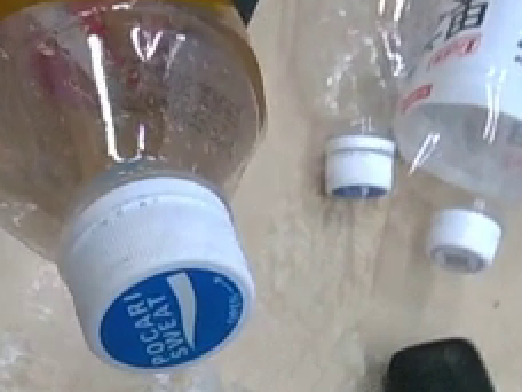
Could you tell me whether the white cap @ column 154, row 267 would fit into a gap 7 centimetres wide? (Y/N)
Y
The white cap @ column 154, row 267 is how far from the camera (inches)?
About 5.4 inches
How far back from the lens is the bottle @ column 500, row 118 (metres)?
About 0.384 metres
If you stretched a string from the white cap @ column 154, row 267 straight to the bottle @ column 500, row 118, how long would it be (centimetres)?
About 29.6 centimetres
